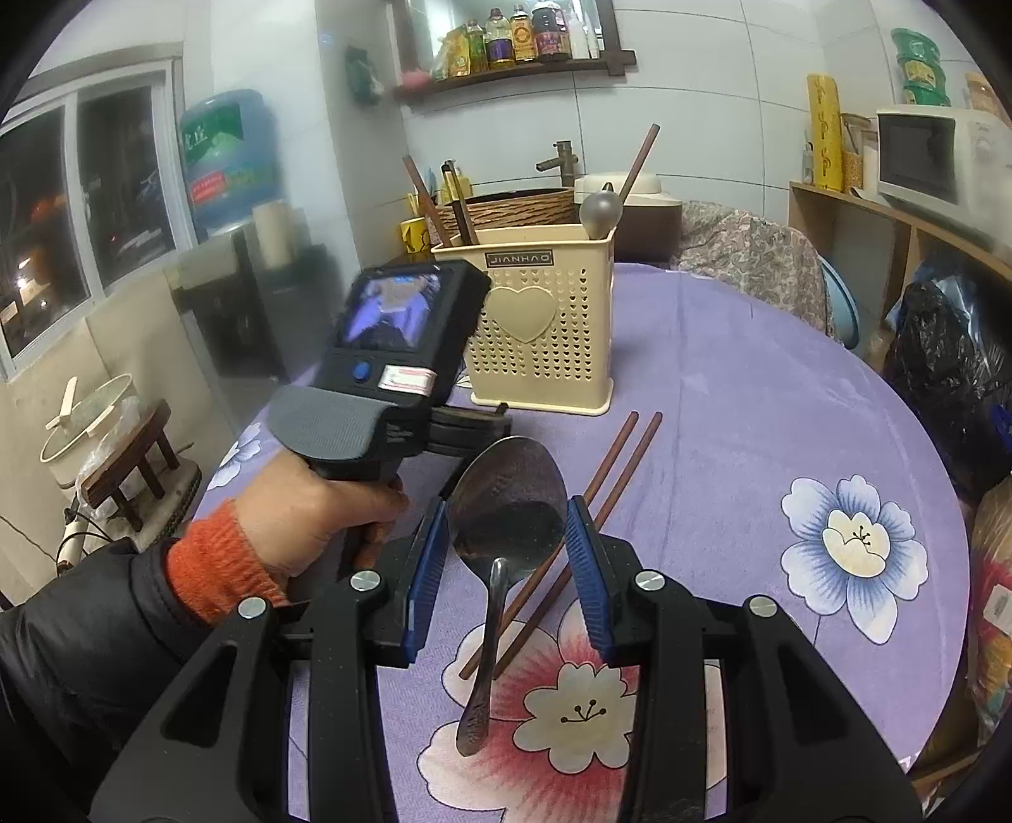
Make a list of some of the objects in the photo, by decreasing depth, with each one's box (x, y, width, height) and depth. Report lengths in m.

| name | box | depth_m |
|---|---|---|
| brown wicker basket | [437, 189, 142, 45] | 0.792 |
| beige plastic utensil basket | [433, 225, 181, 190] | 0.314 |
| brown wooden chopstick | [459, 411, 180, 269] | 0.284 |
| metal ladle | [579, 123, 81, 118] | 0.271 |
| brown wooden chopstick | [493, 412, 169, 266] | 0.208 |

